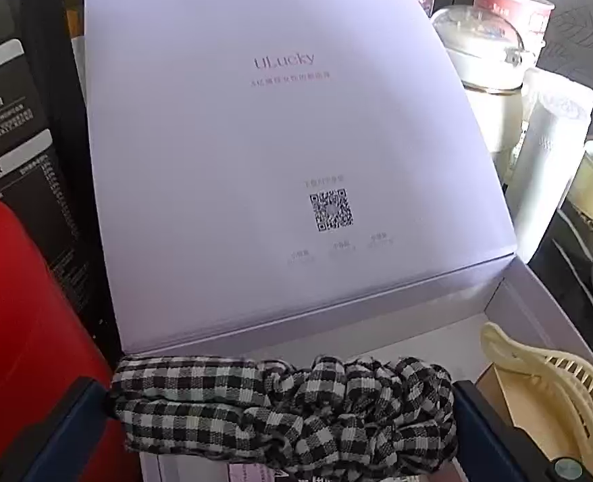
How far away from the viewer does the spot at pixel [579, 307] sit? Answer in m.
0.266
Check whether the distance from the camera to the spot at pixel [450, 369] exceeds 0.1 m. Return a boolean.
True
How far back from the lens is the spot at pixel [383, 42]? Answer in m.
0.234
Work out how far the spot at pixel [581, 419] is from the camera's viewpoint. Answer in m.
0.153
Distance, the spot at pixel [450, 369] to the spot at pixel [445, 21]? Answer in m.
0.233
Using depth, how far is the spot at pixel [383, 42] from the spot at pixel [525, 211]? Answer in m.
0.152
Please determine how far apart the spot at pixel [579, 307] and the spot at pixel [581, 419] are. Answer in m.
0.144
